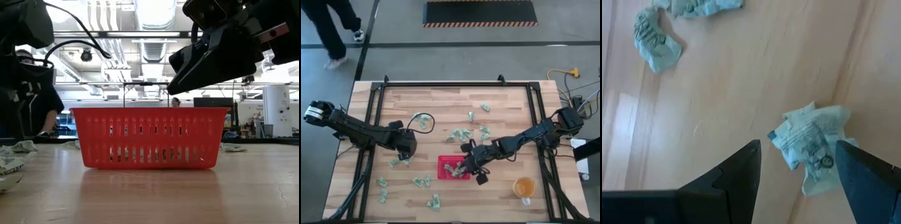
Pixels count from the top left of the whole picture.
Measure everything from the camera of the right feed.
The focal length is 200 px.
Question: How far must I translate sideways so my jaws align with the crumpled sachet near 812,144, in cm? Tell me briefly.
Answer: Best guess: 0.9 cm to the right.

